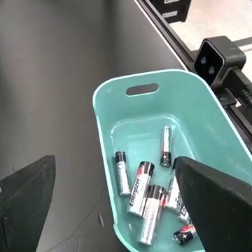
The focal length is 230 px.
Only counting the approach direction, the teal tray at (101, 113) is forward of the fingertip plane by 12.2 centimeters.
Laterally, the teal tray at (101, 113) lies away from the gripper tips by 0.5 centimeters left.
